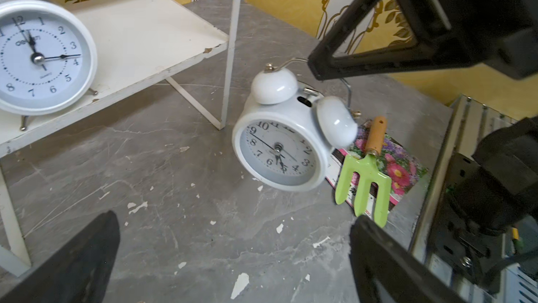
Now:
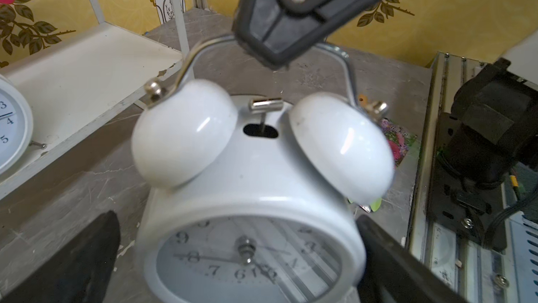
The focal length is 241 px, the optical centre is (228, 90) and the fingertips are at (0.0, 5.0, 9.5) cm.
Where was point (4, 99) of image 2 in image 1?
[76, 40]
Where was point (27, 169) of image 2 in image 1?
[79, 111]
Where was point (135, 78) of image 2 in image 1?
[182, 49]
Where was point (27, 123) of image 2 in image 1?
[92, 68]
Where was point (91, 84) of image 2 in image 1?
[139, 44]
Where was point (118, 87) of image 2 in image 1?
[165, 54]
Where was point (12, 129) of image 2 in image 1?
[76, 70]
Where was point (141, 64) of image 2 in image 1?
[188, 37]
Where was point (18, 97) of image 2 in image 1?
[90, 41]
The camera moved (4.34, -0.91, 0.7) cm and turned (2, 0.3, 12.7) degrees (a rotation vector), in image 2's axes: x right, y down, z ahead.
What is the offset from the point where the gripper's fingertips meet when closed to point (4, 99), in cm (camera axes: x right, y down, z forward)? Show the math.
Match in image 1: (76, 40)
Lens distortion: small
Corrected for the turn = (76, 40) rotated by (-2, -0.3, -12.7) degrees = (69, 83)
Shift in x = 69 − 4 = 65 px
Pixels from centre = 69 − 228 = -159 px
Depth = (focal length × move right − pixels from centre × move ahead) ÷ shift = (241 × 4.34 − (-159) × 0.7) ÷ 65 = (1045.94 − (-111.3)) ÷ 65 = 1157.24 ÷ 65 = 17.8 cm
Right of the camera = (x − centre x) × depth ÷ focal length = (4 − 228) × 17.8 ÷ 241 = -16.5 cm
Down from the camera = (y − centre y) × depth ÷ focal length = (99 − 90) × 17.8 ÷ 241 = 0.7 cm
Offset = (right, down, depth) − fingertips = (-16.5, 0.7, 17.8) − (0.0, 5.0, 9.5) = (-16.5, -4.3, 8.3) cm
Between the fingers? no
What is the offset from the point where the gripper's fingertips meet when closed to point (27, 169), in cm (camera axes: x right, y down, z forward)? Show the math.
Match in image 1: (79, 111)
Lens distortion: small
Corrected for the turn = (79, 111) rotated by (-2, -0.3, -12.7) degrees = (86, 152)
Shift in x = 86 − 27 = 59 px
Pixels from centre = 86 − 228 = -142 px
Depth = (focal length × move right − pixels from centre × move ahead) ÷ shift = (241 × 4.34 − (-142) × 0.7) ÷ 59 = (1045.94 − (-99.4)) ÷ 59 = 1145.34 ÷ 59 = 19.4 cm
Right of the camera ≈ -16.2 cm
Down from the camera ≈ 6.0 cm
Offset = (right, down, depth) − fingertips = (-16.2, 6.0, 19.4) − (0.0, 5.0, 9.5) = (-16.2, 1.0, 9.9) cm
Between the fingers? no
